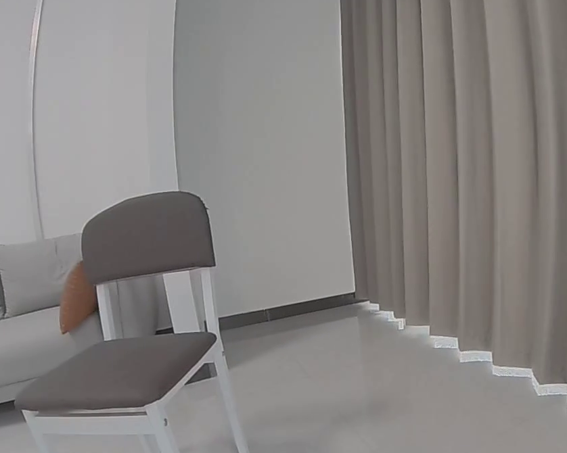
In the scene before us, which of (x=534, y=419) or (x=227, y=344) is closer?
(x=534, y=419)

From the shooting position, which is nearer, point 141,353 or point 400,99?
point 141,353

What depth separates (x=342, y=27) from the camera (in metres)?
2.52

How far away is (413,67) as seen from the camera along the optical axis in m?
1.75

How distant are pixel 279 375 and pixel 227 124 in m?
1.63

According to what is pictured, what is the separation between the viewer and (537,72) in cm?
100.4

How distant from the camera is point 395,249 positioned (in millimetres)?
2025

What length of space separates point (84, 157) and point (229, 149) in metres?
0.90

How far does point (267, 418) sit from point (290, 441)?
0.602ft

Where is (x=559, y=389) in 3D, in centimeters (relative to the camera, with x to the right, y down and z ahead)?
(97.9, 55.8, 91.0)

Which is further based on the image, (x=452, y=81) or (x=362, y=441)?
(x=452, y=81)

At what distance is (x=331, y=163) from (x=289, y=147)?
0.32m

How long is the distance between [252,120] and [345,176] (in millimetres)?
744

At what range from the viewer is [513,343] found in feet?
3.81

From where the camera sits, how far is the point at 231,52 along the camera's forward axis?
239.4 centimetres

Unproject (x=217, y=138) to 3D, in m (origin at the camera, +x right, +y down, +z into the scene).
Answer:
(-0.437, -0.569, 2.399)

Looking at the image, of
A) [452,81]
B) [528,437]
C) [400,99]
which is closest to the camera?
[528,437]

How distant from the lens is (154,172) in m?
1.59

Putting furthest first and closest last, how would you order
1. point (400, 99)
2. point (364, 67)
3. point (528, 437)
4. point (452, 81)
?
point (364, 67) > point (400, 99) > point (452, 81) > point (528, 437)

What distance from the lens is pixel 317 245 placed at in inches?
100.36

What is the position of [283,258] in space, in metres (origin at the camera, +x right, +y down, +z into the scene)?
(-0.001, 0.219, 2.500)

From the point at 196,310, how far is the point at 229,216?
0.89 metres

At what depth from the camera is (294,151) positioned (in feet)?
8.21
